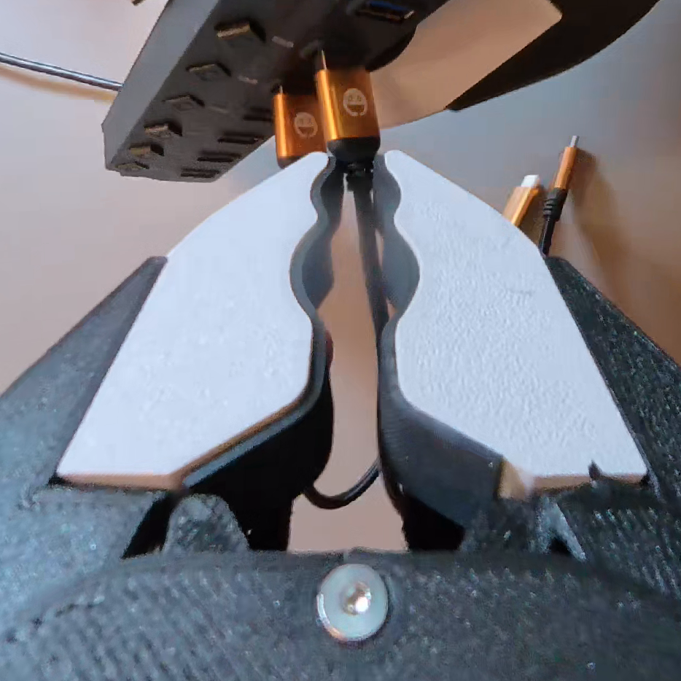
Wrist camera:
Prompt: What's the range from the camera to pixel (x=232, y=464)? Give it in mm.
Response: 71 mm

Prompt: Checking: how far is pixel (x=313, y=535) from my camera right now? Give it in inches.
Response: 12.3 in

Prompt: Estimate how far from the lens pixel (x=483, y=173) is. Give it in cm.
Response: 25.2 cm

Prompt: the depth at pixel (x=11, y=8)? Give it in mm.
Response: 274 mm

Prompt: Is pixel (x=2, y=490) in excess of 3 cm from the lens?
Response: Yes

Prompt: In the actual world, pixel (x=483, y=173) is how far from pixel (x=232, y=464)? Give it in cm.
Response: 21.5 cm

